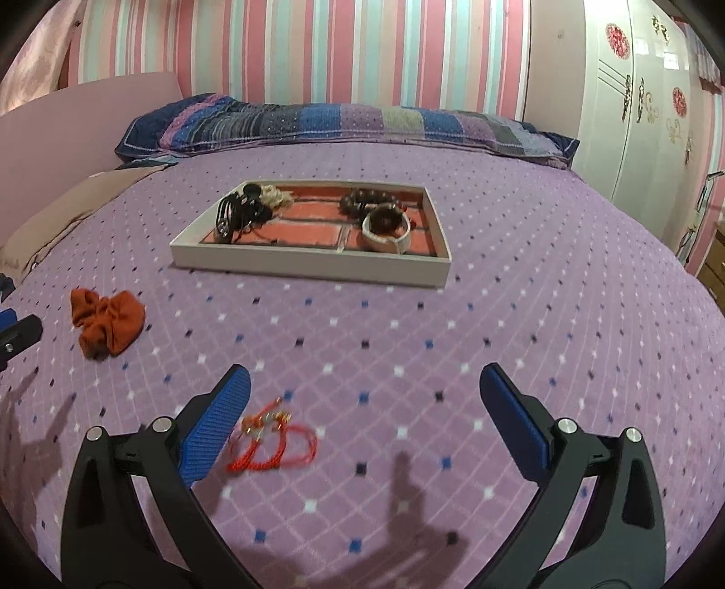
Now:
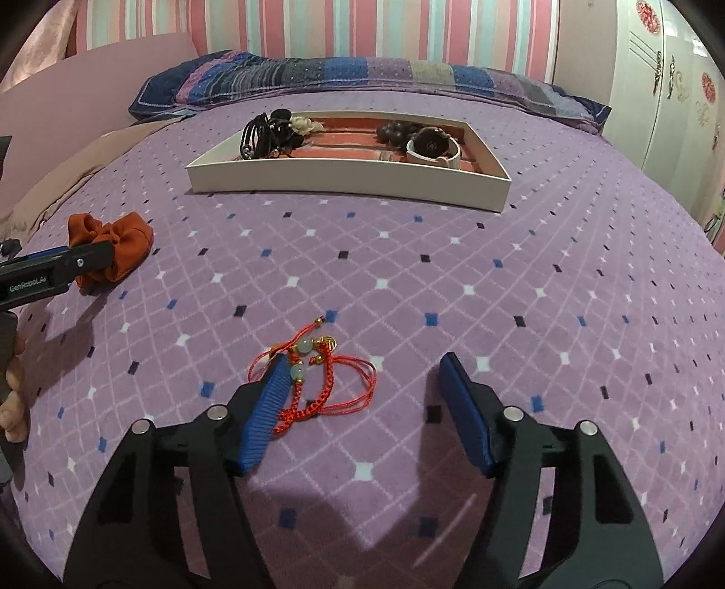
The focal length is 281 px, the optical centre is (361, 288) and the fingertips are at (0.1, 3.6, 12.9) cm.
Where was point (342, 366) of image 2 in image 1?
[295, 433]
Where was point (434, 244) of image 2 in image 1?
[375, 329]
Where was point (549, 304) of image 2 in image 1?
[470, 378]
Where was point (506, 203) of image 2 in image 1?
[448, 279]
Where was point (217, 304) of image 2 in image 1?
[203, 382]
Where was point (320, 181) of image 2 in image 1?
[284, 267]
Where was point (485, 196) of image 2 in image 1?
[427, 276]
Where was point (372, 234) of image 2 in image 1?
[324, 321]
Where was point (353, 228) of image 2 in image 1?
[309, 315]
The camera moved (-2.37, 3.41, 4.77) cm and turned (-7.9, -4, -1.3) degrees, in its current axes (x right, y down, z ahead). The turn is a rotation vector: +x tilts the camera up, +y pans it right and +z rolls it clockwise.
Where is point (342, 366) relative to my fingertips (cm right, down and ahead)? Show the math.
In image 1: (295, 433)
Lens distortion: too large to triangulate
Depth ≈ 12.8 cm
Right of the camera = (x − centre x) × depth ÷ focal length = (342 − 361) × 12.8 ÷ 281 = -0.9 cm
Down from the camera = (y − centre y) × depth ÷ focal length = (366 − 288) × 12.8 ÷ 281 = 3.6 cm
Offset = (right, down, depth) − fingertips = (-0.9, 3.6, 12.8) − (0.1, 3.6, 12.9) = (-1.0, 0.0, -0.1) cm
Would closing now pinch that exact spot? yes
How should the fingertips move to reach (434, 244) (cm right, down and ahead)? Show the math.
In image 1: (375, 329)
Lens distortion: small
Corrected for the turn = (375, 329) rotated by (7.9, 4, 1.3) degrees = (394, 291)
Shift in y = 291 − 244 = 47 px
Pixels from centre = 291 − 288 = 3 px
Depth = (focal length × move down − pixels from centre × move ahead) ÷ shift = (281 × 3.41 − 3 × 4.77) ÷ 47 = (958.21 − 14.31) ÷ 47 = 943.9 ÷ 47 = 20.1 cm
Right of the camera ≈ 5.4 cm
Down from the camera ≈ -3.3 cm
Offset = (right, down, depth) − fingertips = (5.4, -3.3, 20.1) − (0.1, 3.6, 12.9) = (5.3, -6.9, 7.2) cm
Would closing now pinch that exact spot? no
